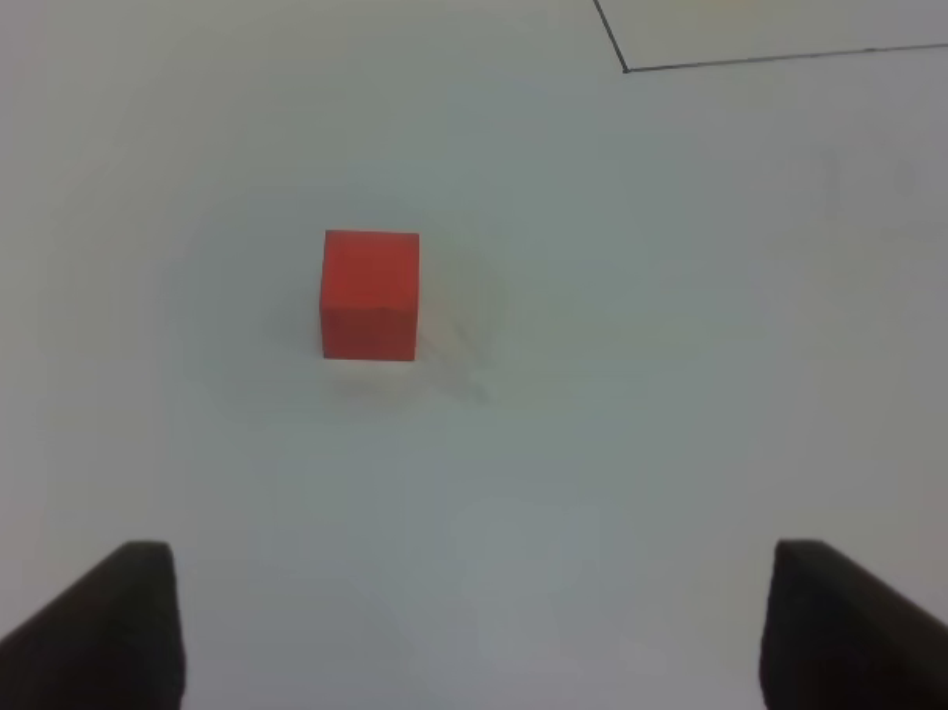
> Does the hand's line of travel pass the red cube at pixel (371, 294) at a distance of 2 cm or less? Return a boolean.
False
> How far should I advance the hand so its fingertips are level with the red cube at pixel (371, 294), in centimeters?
Approximately 19.9 cm
